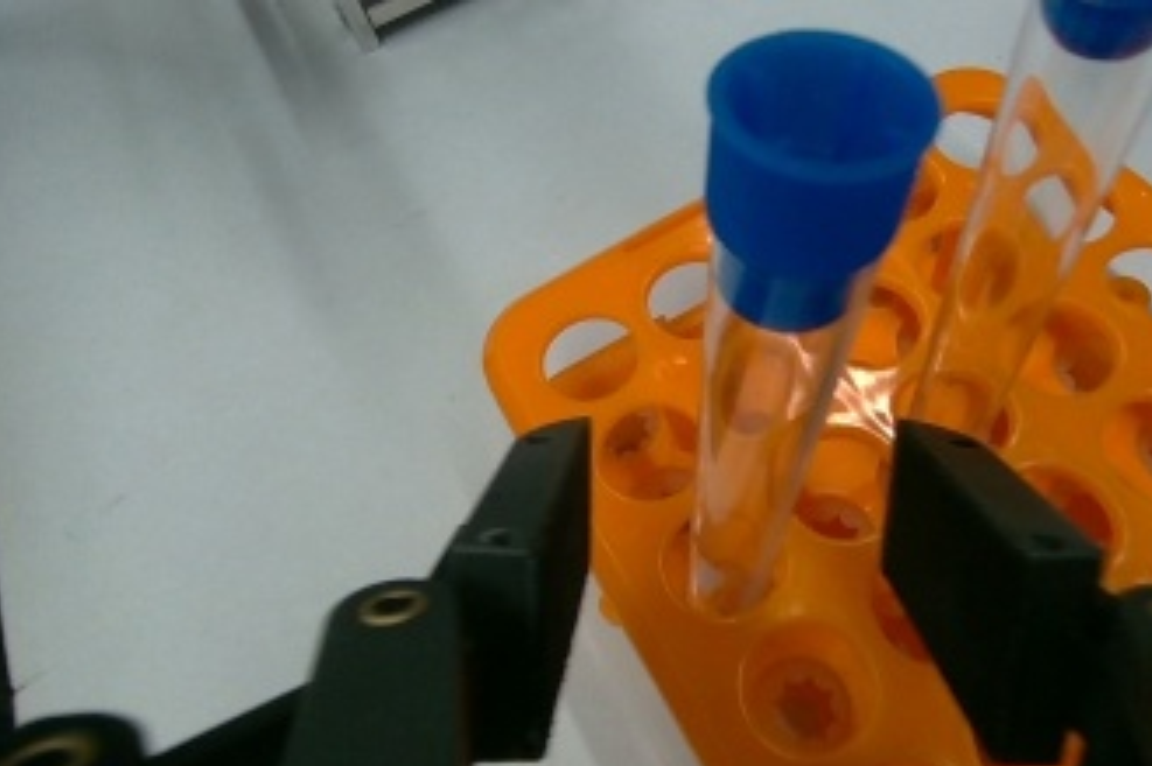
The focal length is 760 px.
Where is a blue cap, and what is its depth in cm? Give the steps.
Location: (821, 103)
Edge pixels: (709, 181), (908, 181)
Size in pixels = 908 - 709 = 199 px
Real size ~ 1.4 cm
Depth = focal length * real size / size in pixels = 760 * 1.4 / 199 = 5.3 cm
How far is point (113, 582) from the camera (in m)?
0.181
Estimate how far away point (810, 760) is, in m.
0.103
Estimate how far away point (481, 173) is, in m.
0.230
